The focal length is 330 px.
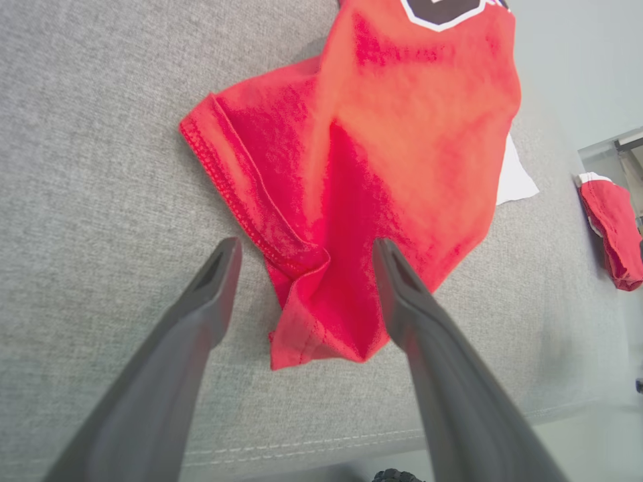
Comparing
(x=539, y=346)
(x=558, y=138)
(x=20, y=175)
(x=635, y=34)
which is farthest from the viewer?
(x=635, y=34)

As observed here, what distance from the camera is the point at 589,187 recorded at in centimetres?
45.9

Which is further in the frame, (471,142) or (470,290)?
(470,290)

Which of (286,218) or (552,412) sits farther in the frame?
(552,412)

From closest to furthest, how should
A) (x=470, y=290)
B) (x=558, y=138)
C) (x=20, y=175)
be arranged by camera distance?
(x=20, y=175)
(x=470, y=290)
(x=558, y=138)

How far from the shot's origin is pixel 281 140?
12.4 centimetres

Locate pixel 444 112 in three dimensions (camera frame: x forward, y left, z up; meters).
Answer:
(0.158, -0.058, 0.061)

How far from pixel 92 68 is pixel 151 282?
3.15 inches

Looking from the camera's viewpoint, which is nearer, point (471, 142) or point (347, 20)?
point (347, 20)

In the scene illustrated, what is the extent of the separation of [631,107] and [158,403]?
1245 millimetres

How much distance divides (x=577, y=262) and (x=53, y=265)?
1.567ft

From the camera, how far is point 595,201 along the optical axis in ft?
1.482

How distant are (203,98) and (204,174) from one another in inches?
1.15

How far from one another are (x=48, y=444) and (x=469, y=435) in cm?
11.5

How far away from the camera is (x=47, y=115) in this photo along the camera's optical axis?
0.097m

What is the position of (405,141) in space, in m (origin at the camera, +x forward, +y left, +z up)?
(0.148, -0.037, 0.045)

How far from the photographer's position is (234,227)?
0.441 ft

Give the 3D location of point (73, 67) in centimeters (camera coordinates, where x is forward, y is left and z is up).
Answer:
(10.3, 8.6, 6.0)

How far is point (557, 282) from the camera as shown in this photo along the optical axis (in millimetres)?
337

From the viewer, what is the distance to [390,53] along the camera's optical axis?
141 millimetres

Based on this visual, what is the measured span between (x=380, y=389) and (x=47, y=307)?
15.4cm

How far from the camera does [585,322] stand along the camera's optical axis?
1.232ft

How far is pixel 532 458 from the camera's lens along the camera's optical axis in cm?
5.5
